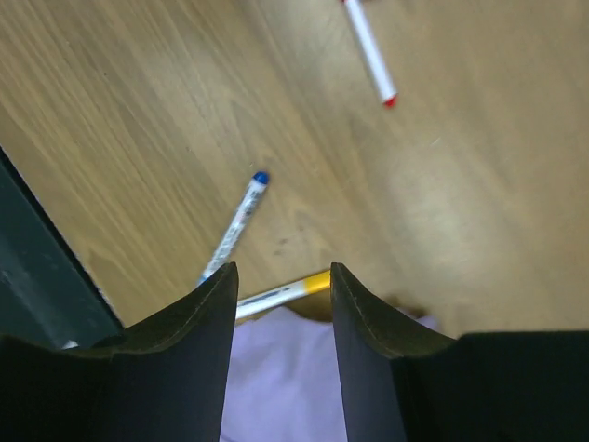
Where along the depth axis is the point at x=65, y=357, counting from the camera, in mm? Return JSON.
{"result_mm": 42}

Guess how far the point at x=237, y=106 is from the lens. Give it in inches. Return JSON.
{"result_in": 10.2}

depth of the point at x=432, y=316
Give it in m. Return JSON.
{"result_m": 0.270}

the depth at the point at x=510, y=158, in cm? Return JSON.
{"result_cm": 24.1}

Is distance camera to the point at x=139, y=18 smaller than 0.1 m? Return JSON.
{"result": false}

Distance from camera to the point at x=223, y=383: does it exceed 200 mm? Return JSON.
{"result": false}

